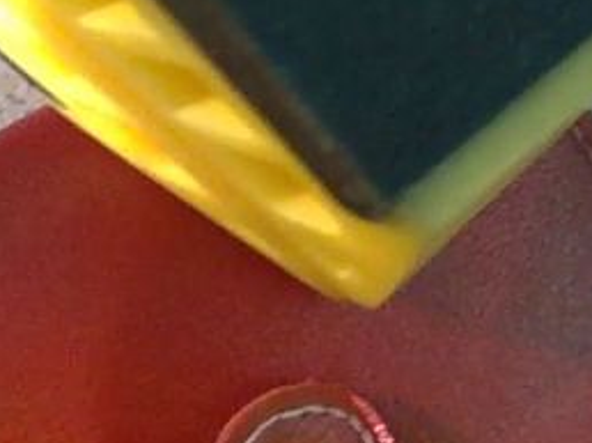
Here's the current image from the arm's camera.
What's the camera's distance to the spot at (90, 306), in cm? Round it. 10 centimeters
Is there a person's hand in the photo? No, there is no hand in view.
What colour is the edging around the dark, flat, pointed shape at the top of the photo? Bright yellow, greener on the right
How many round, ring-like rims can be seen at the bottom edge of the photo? There is one round rim at the bottom edge.
